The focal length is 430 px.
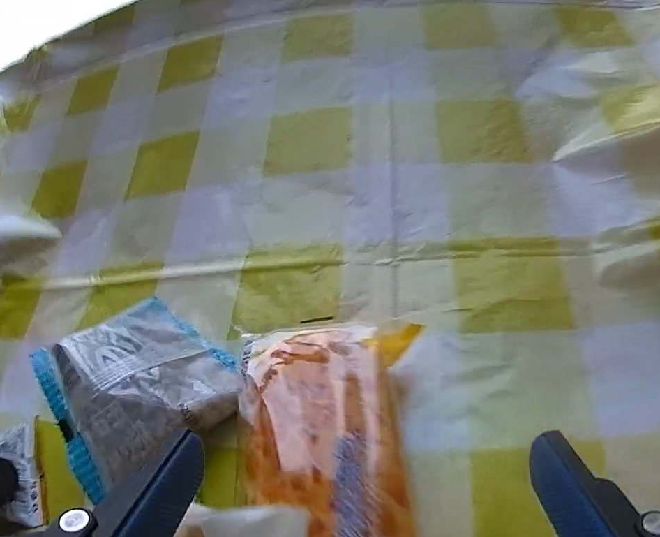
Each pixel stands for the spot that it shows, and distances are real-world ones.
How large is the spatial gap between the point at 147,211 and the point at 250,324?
13.0cm

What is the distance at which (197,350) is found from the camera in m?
0.188

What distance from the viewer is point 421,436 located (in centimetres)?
15.3

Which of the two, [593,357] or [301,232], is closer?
[593,357]

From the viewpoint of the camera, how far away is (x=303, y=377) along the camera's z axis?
137mm

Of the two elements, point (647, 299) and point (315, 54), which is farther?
point (315, 54)

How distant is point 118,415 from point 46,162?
30.7cm

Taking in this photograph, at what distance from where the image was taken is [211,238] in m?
0.250

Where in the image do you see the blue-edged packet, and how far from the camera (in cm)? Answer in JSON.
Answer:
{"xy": [132, 383], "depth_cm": 14.7}

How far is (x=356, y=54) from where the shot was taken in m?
0.295

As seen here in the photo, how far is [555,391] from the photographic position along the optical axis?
6.03 inches

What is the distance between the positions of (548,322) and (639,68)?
0.693 ft

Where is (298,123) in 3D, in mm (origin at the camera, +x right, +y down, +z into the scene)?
(-22, -98, 279)

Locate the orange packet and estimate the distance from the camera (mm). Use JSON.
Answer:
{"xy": [334, 424], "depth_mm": 121}

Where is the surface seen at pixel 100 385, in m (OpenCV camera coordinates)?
(-0.087, 0.041, 0.140)

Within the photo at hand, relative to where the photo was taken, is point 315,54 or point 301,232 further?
point 315,54

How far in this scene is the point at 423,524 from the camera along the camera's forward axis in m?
0.128

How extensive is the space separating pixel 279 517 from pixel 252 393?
5.2 centimetres

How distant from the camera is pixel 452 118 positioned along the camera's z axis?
0.256 metres
